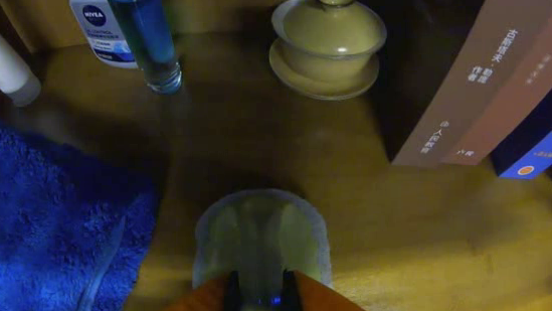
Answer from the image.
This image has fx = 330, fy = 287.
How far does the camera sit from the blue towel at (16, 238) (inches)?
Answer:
Depth: 5.0 inches.
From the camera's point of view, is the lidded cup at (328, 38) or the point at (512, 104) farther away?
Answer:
the lidded cup at (328, 38)
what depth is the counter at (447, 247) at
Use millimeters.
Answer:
Depth: 189 millimeters.
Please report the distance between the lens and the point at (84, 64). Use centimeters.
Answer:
Somewhere near 26.9 centimeters.
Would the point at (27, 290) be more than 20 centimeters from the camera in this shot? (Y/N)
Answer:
N.
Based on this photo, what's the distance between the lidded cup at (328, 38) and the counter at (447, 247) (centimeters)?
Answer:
That's roughly 17.5 centimeters.
